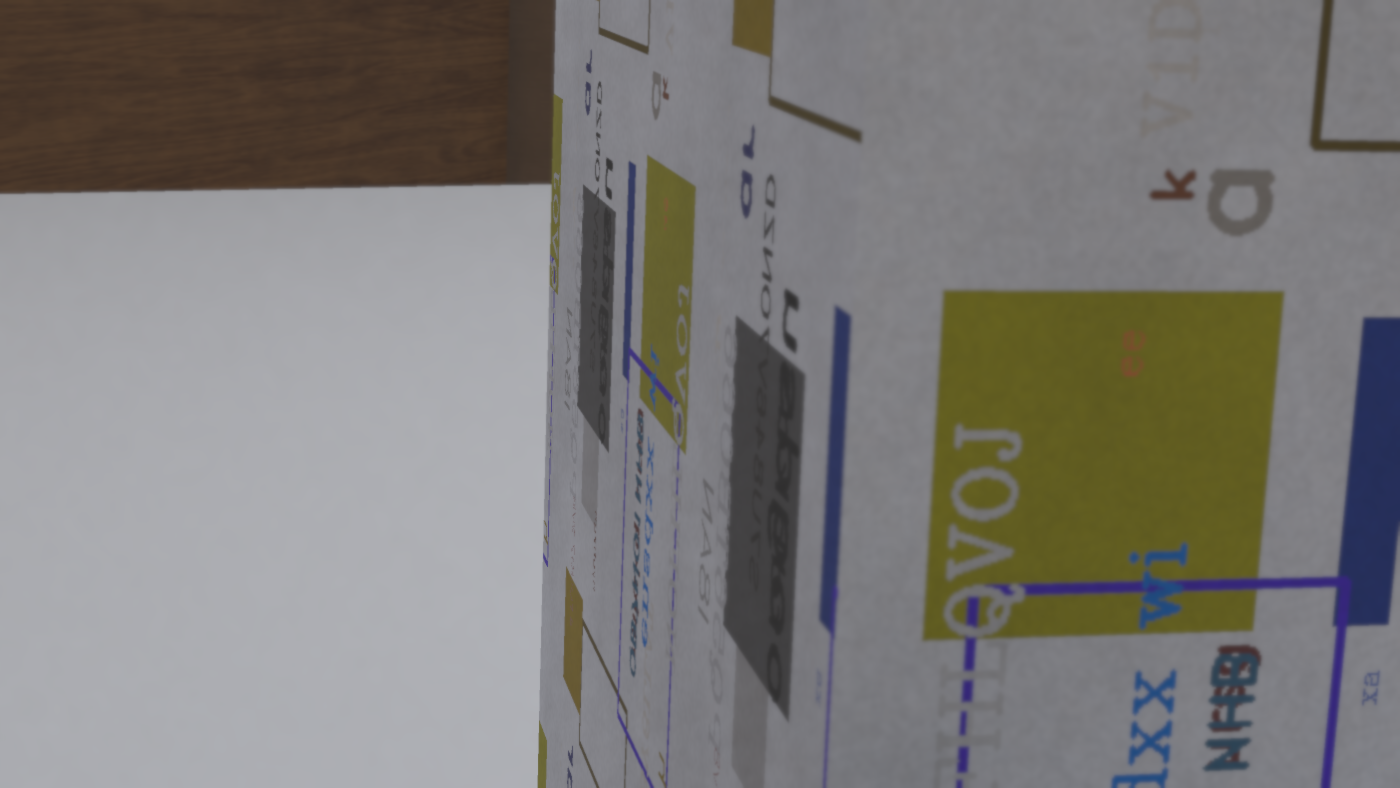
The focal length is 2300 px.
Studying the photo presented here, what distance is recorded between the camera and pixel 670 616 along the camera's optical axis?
0.835 ft

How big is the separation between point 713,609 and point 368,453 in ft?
1.601

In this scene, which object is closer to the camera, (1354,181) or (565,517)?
(1354,181)

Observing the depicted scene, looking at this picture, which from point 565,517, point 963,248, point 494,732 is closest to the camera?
point 963,248

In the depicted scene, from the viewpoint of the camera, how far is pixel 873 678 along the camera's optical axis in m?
0.187

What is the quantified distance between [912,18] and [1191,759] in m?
0.067

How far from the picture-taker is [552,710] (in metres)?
0.348

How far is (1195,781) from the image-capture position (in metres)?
0.194

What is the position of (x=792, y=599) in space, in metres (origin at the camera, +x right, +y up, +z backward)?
(0.008, -0.018, -0.199)

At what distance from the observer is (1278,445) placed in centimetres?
18.9

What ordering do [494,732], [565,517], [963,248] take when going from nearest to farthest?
[963,248] → [565,517] → [494,732]

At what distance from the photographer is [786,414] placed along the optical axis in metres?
0.201

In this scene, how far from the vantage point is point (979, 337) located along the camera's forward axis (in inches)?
7.17

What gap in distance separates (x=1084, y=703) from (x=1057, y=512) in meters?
0.017

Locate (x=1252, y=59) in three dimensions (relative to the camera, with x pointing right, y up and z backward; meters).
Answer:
(0.044, 0.026, -0.182)

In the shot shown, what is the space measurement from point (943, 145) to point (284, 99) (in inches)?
134.55

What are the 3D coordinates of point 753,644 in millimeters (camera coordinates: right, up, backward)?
(5, -23, -214)

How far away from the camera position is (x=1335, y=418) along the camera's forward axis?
0.190 m

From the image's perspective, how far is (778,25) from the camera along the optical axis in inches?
8.00

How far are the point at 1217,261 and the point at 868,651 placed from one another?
42 millimetres

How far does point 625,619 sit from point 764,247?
87 millimetres
